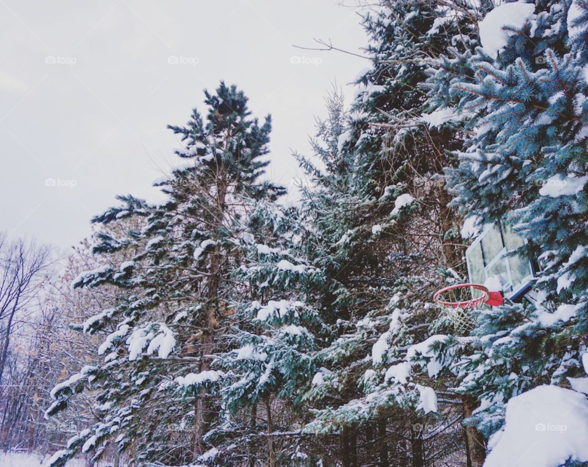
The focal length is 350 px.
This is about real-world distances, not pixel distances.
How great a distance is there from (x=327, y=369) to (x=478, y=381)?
347cm

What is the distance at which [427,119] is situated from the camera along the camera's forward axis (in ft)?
21.1

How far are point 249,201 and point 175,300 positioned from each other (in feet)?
10.3

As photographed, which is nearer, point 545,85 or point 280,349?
point 545,85

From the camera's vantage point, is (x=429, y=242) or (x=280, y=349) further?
(x=429, y=242)

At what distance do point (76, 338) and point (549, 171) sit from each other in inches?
601

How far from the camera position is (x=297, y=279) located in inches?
293

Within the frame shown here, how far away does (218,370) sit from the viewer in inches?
332

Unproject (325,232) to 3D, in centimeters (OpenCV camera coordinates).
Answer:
(82, -3, 902)

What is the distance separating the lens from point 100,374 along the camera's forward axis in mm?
7258

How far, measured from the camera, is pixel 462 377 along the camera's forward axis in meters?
4.62

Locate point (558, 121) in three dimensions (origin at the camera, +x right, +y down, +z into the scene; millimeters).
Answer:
(1848, -784, 2438)

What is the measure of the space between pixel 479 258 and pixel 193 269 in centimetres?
640

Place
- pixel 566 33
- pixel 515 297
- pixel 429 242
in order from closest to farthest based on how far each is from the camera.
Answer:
pixel 566 33, pixel 515 297, pixel 429 242

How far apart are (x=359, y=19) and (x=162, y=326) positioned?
7.89m

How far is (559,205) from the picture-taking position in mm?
2645

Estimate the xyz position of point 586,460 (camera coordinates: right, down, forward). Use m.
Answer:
(1.94, 1.50, 2.31)

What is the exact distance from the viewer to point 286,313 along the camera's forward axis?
670cm

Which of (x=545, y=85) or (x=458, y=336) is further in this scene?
(x=458, y=336)

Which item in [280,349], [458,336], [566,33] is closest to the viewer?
[566,33]

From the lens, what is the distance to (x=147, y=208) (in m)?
8.79

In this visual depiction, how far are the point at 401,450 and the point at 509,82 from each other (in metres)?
10.2

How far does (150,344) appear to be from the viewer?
6781 millimetres
